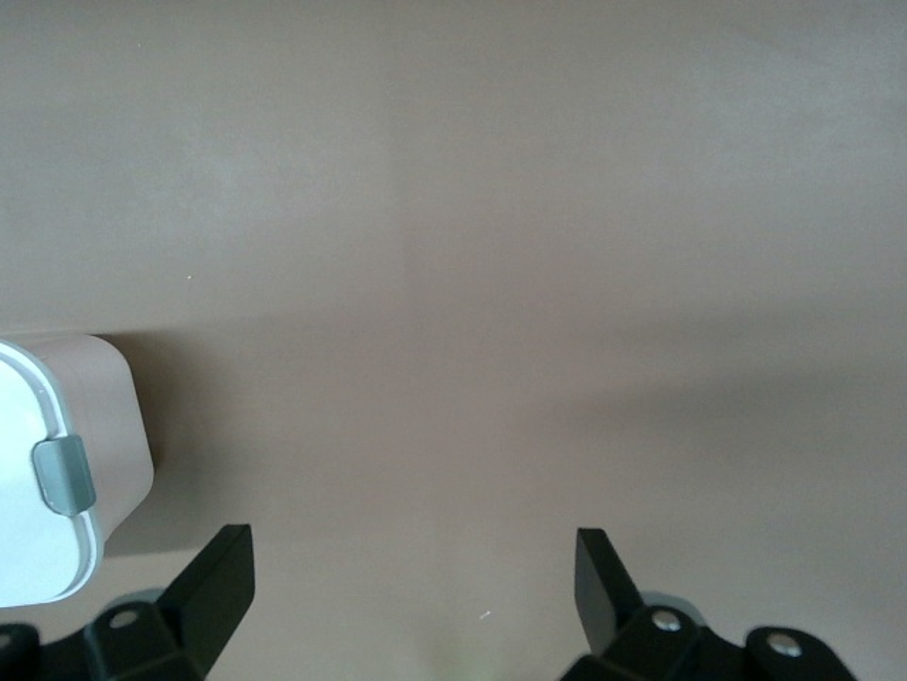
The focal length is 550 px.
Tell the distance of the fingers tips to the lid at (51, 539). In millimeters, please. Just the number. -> 442
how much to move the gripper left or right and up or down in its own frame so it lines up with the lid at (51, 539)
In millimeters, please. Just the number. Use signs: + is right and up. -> (-320, -135)
